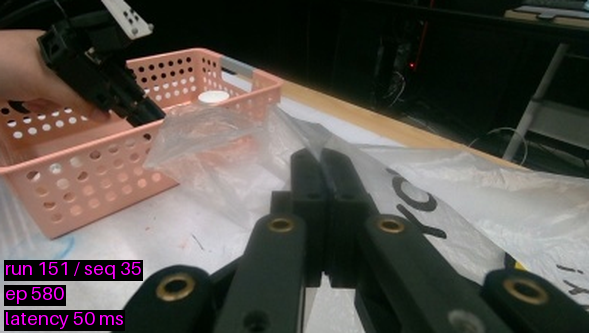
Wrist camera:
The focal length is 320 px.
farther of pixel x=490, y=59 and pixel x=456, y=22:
Pixel x=490, y=59.
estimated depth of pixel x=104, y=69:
33.5 centimeters.
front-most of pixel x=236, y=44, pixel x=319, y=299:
Pixel x=319, y=299.
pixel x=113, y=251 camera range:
27.0 centimeters.
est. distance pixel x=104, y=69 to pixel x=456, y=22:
95.4 centimeters.
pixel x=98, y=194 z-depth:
28.6 centimeters.
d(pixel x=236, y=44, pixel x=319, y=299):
123.5 centimeters.
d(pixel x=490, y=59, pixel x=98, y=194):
172.2 centimeters.
